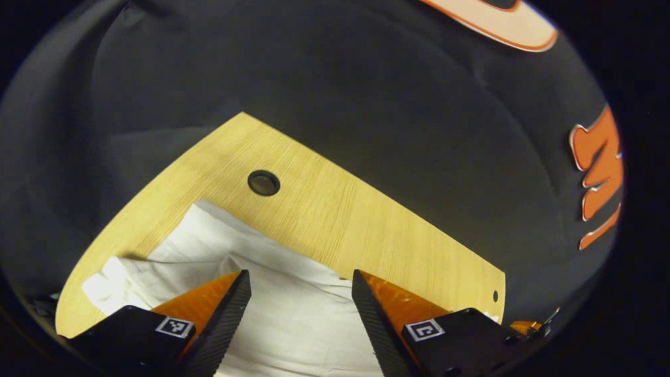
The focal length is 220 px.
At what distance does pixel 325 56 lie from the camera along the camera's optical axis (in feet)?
0.86

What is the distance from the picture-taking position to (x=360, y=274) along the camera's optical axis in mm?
142

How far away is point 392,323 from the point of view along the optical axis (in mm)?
80

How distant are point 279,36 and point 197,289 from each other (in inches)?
14.47

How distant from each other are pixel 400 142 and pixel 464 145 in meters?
0.12

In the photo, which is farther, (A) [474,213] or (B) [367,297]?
(A) [474,213]

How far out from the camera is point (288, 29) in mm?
228

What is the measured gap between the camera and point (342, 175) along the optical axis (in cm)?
46.1

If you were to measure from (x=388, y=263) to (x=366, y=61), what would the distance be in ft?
1.27

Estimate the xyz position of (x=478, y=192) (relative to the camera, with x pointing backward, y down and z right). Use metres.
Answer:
(-0.375, 0.011, 0.302)

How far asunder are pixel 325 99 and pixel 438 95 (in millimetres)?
185

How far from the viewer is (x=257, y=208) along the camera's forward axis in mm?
312

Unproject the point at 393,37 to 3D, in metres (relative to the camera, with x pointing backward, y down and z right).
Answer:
(-0.211, -0.226, 0.090)

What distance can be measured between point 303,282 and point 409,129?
0.31m

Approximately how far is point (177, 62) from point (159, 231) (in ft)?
1.06

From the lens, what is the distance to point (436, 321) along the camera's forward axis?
0.07m

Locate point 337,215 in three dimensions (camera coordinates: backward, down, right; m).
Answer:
(-0.386, 0.055, 0.005)

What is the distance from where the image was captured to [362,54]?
0.25 meters

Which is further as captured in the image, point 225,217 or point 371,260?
point 371,260

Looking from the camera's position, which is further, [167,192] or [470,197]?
[470,197]

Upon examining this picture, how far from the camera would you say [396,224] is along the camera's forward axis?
0.46 m

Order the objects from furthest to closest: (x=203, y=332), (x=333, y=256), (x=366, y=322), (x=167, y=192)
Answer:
(x=333, y=256)
(x=167, y=192)
(x=366, y=322)
(x=203, y=332)

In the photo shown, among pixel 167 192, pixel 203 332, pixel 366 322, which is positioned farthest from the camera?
pixel 167 192
